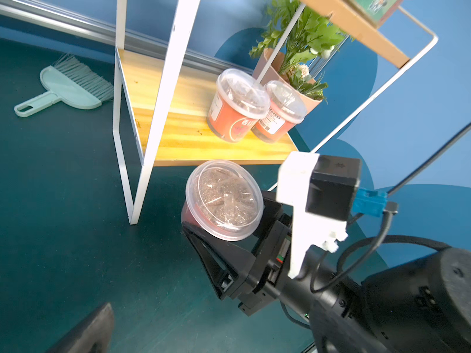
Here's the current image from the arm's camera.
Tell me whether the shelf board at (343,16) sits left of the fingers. no
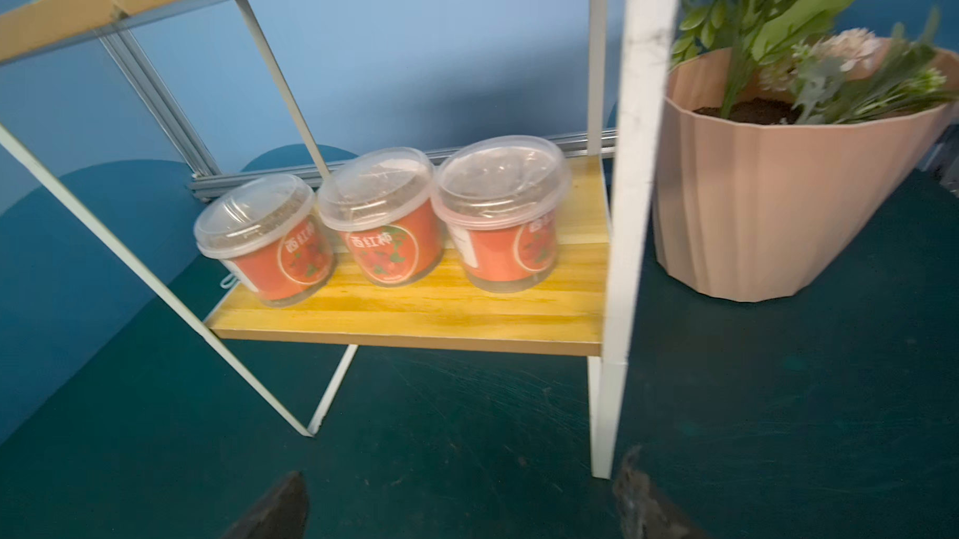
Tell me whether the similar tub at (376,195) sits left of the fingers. yes
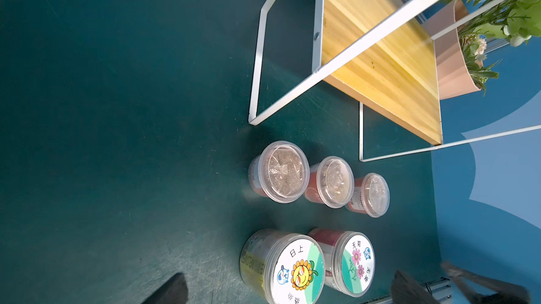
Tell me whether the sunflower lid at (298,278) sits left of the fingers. no
